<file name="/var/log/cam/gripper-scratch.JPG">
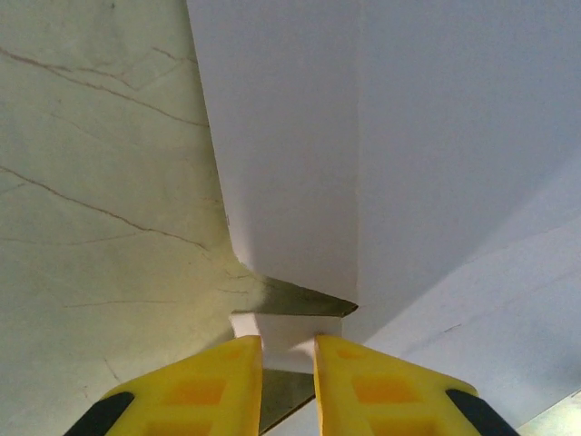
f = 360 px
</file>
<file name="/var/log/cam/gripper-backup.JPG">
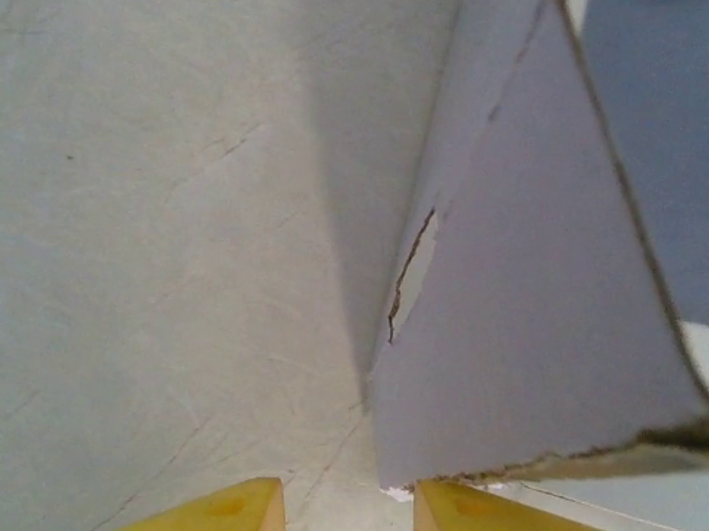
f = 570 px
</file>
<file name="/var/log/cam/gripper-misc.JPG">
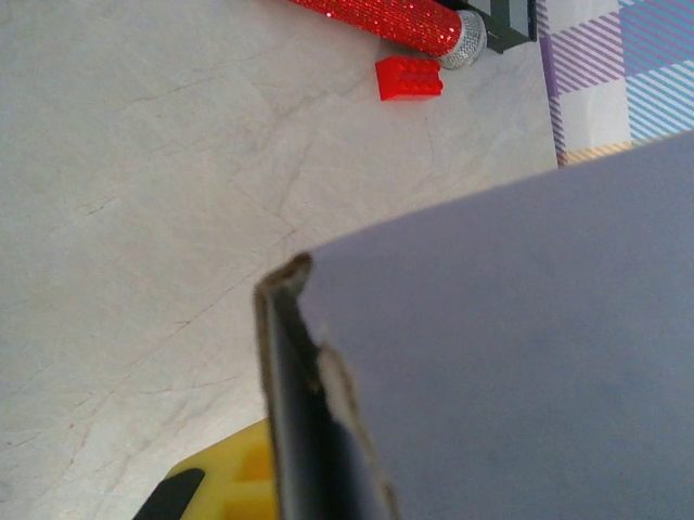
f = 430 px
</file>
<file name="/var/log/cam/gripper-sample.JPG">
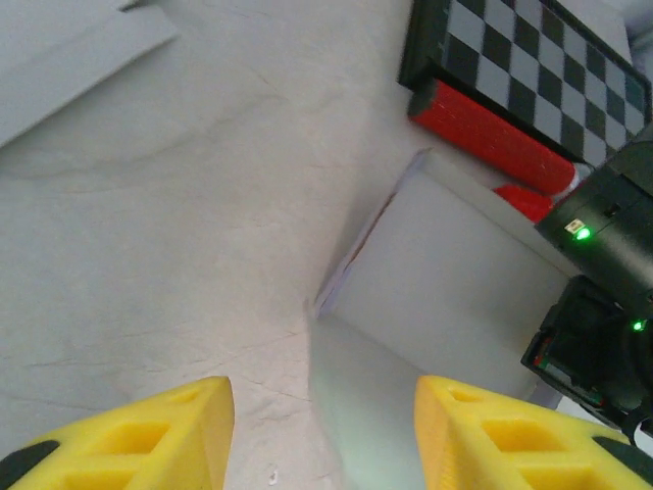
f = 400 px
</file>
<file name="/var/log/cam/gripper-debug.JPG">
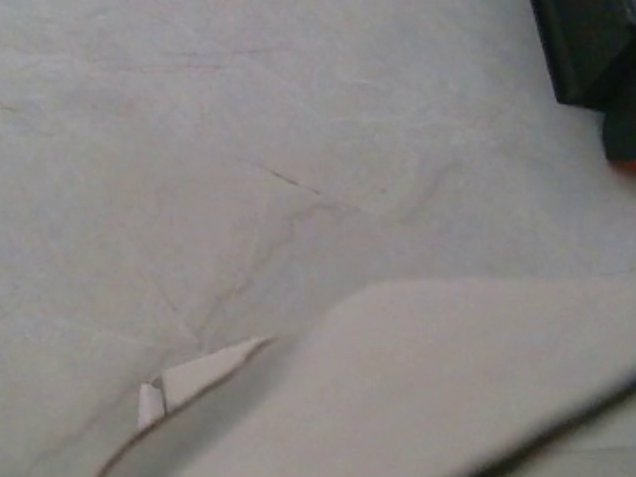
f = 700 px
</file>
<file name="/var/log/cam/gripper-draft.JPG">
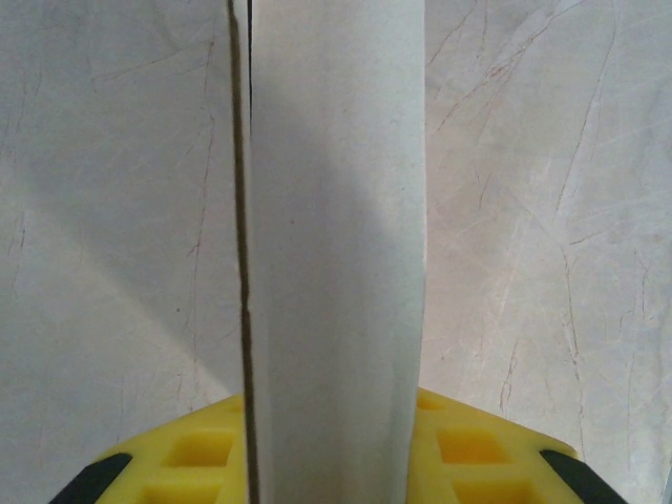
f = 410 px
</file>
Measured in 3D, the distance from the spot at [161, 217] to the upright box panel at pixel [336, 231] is 6.0 inches.
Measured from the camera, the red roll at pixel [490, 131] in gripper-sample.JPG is 14.4 inches away.
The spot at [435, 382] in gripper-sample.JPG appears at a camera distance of 3.3 inches.
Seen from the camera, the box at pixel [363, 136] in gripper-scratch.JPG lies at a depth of 3.1 inches.
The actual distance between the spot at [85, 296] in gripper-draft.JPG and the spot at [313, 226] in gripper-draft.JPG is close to 6.7 inches.
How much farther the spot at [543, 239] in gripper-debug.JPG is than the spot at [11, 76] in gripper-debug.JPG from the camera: 1.5 inches.
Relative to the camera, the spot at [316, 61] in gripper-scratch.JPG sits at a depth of 2.7 inches.
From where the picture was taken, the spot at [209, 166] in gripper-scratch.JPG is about 2.9 inches away.
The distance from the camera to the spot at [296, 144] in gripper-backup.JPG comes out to 7.1 inches.
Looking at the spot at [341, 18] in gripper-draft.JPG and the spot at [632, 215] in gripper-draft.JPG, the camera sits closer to the spot at [341, 18] in gripper-draft.JPG.
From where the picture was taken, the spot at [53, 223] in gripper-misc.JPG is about 8.2 inches away.
